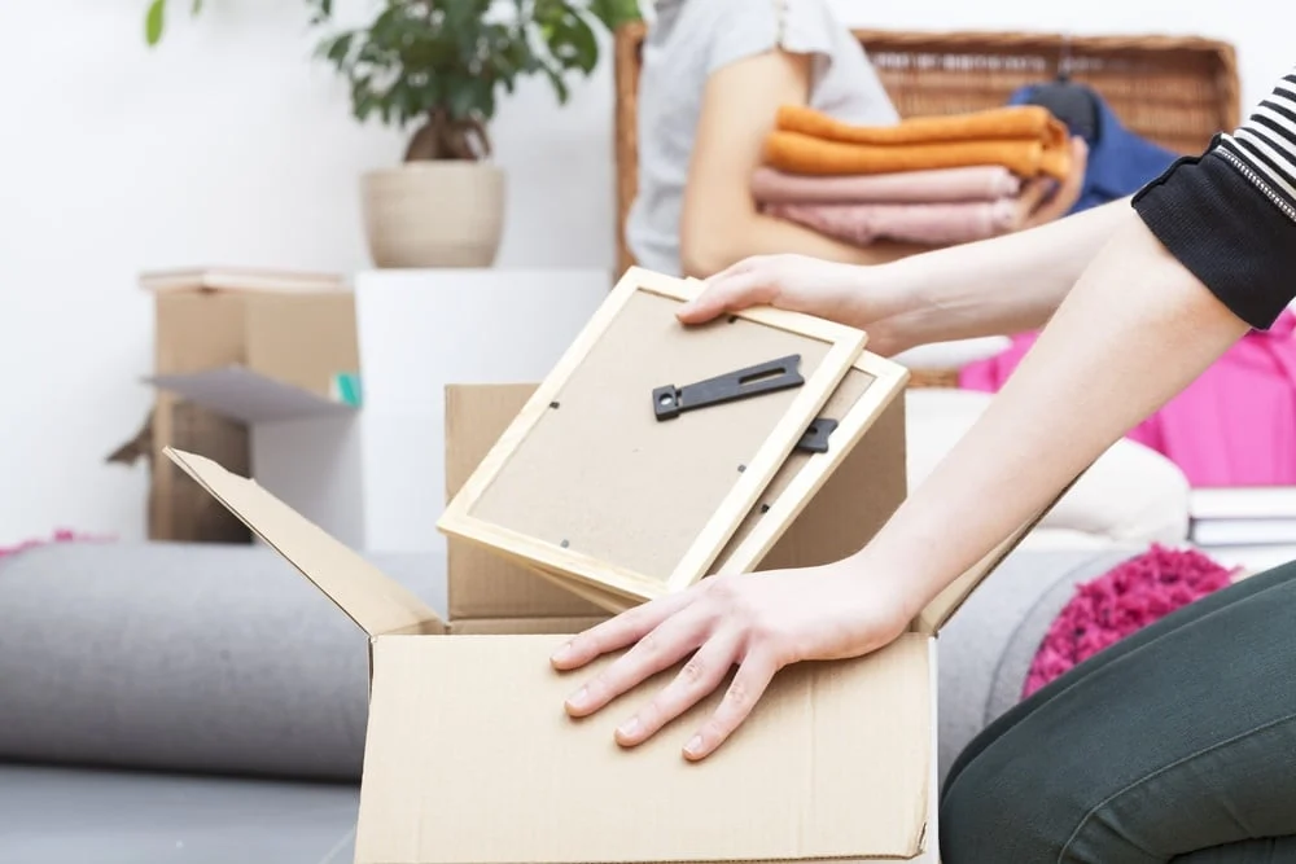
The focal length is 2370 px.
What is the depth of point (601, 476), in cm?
163.7
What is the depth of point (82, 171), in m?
3.332
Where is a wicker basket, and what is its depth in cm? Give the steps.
Location: (989, 75)
Edge pixels: (616, 117), (1233, 75)
Apparent size = sqrt((1233 - 616)^2 + (117 - 75)^2) = 618 px
Physical size: about 81.1 cm
Depth = focal length * physical size / apparent size = 2370 * 81.1 / 618 = 311.0 cm
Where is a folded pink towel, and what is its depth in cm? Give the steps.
Location: (887, 185)
Edge pixels: (752, 188), (1019, 183)
Apparent size = sqrt((1019 - 752)^2 + (188 - 183)^2) = 267 px
Physical size: about 27.9 cm
Depth = focal length * physical size / apparent size = 2370 * 27.9 / 267 = 247.7 cm
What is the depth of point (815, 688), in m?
1.517
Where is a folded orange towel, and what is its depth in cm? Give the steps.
Location: (922, 144)
Edge pixels: (766, 144), (1067, 141)
Apparent size = sqrt((1067 - 766)^2 + (144 - 141)^2) = 301 px
Physical size: about 31.4 cm
Depth = focal length * physical size / apparent size = 2370 * 31.4 / 301 = 247.2 cm
